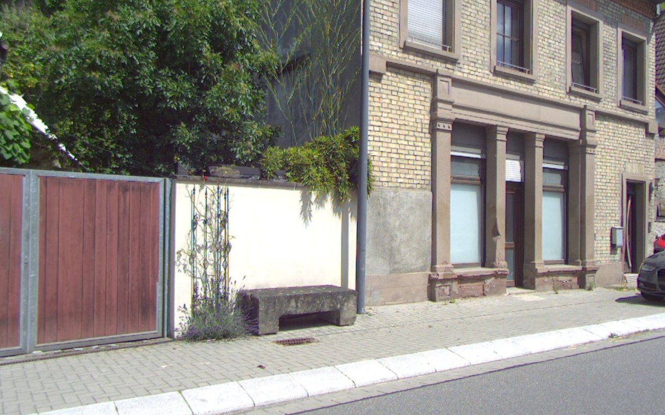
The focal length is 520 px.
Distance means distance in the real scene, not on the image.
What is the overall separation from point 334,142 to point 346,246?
1567mm

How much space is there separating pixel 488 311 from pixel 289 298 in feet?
11.4

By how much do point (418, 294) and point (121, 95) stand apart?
19.3ft

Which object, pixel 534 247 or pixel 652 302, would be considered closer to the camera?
pixel 652 302

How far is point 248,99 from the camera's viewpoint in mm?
7330

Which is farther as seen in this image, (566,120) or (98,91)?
(566,120)

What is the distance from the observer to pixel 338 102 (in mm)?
8519

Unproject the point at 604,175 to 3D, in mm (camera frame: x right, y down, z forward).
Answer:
(6442, -732, 12670)

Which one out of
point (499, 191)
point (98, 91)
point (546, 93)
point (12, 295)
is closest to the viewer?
point (12, 295)

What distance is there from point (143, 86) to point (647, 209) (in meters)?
12.8

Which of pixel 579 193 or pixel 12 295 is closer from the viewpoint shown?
pixel 12 295

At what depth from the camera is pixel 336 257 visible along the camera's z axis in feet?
25.9

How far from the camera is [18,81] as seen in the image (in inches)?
461

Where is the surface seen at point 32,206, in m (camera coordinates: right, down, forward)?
(-3.22, -0.01, 5.36)

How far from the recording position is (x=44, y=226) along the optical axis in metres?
5.49

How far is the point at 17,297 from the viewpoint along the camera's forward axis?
5.26 m

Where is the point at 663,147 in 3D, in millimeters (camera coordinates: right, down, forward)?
(9352, -1639, 15242)

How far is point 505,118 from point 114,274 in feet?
26.0

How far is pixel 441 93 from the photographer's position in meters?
9.21

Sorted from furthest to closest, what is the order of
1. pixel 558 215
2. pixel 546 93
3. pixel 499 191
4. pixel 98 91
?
pixel 558 215 → pixel 546 93 → pixel 499 191 → pixel 98 91

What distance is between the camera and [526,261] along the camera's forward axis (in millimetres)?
10985

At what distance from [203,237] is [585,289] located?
804 cm

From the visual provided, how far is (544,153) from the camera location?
11712 millimetres
